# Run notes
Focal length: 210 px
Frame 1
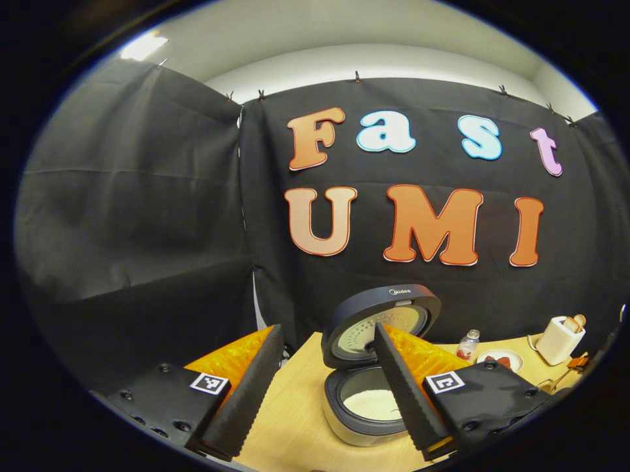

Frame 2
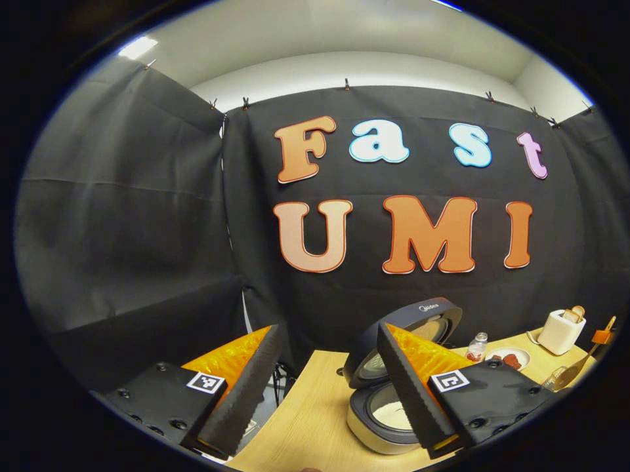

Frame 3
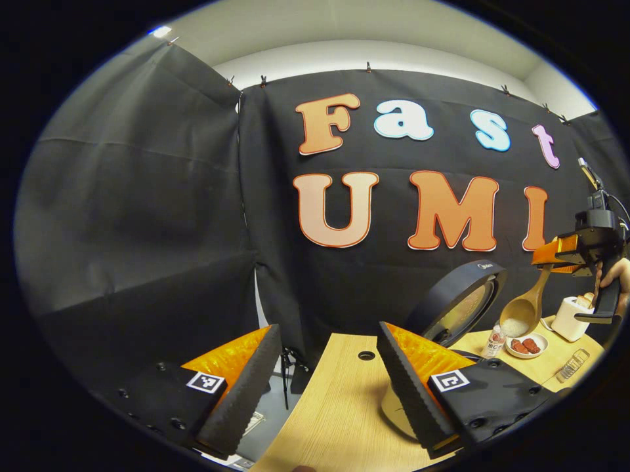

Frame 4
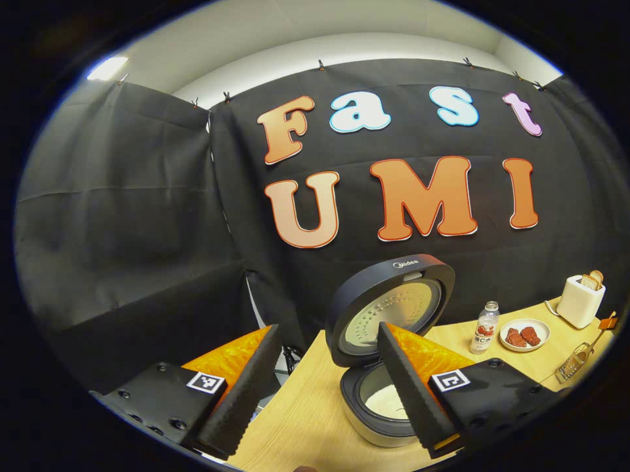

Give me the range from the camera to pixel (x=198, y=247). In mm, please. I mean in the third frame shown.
617 millimetres

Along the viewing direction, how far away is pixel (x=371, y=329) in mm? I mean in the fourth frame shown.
302 millimetres

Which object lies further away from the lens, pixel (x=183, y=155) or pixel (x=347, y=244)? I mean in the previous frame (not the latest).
pixel (x=347, y=244)

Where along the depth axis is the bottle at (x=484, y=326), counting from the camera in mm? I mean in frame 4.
364 millimetres

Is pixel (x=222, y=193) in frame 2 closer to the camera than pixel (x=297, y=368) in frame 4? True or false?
false

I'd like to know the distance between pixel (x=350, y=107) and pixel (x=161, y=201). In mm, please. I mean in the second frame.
838 millimetres

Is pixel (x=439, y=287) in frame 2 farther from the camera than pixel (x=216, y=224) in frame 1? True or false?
false

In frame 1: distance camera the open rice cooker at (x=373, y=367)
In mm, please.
347 millimetres

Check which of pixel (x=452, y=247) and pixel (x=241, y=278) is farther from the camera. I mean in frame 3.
pixel (x=241, y=278)

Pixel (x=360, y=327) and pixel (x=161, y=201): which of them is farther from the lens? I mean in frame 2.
pixel (x=360, y=327)

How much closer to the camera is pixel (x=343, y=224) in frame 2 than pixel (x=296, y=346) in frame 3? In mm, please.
226 millimetres

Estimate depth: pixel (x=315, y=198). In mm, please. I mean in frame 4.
751 millimetres

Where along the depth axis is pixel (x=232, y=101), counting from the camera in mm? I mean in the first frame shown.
853 millimetres

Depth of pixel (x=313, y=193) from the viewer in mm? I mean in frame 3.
781 millimetres

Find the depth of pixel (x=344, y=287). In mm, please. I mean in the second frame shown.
780 millimetres

